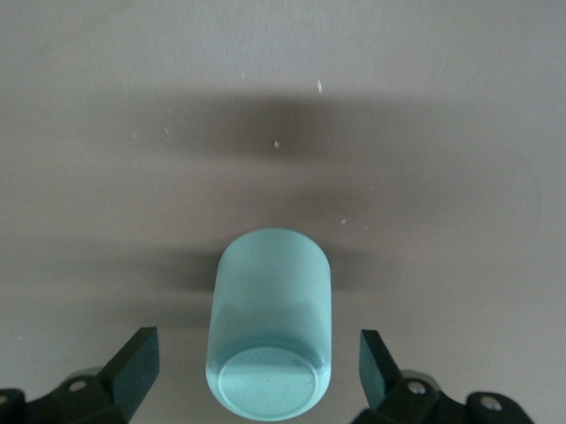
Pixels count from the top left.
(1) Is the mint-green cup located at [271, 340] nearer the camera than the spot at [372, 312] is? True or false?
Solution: true
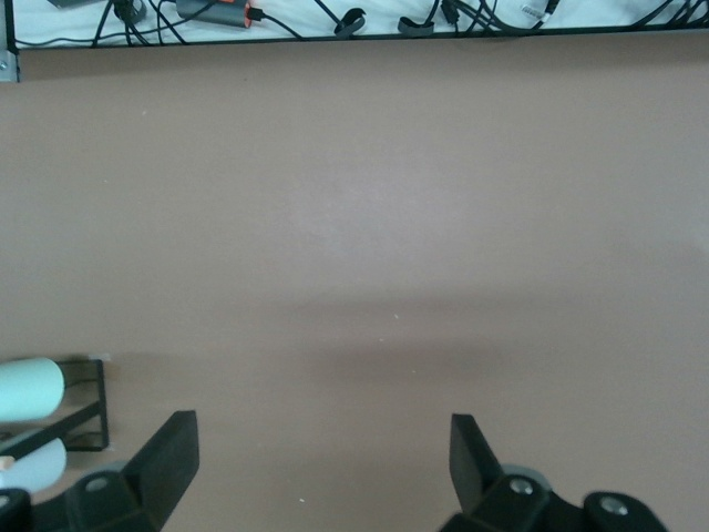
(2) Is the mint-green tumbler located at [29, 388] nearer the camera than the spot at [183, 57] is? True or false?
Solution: true
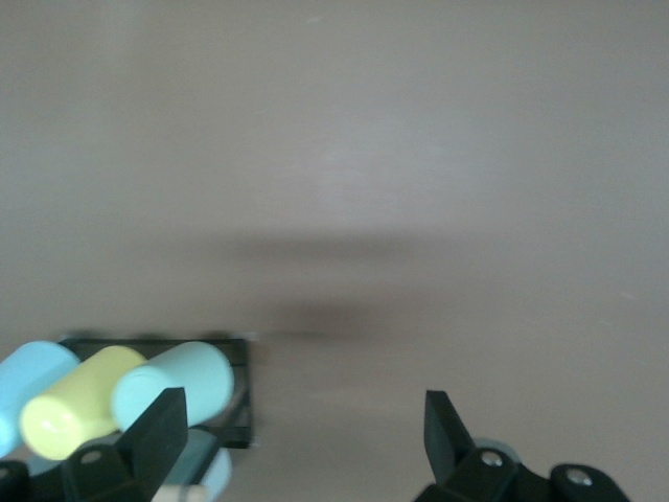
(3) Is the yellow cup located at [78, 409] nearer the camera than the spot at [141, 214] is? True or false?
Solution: true
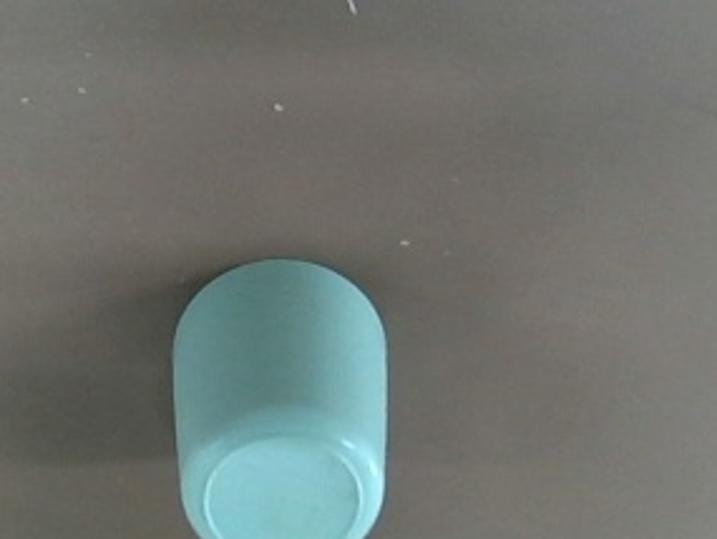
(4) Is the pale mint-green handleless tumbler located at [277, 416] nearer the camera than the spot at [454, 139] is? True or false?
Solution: true
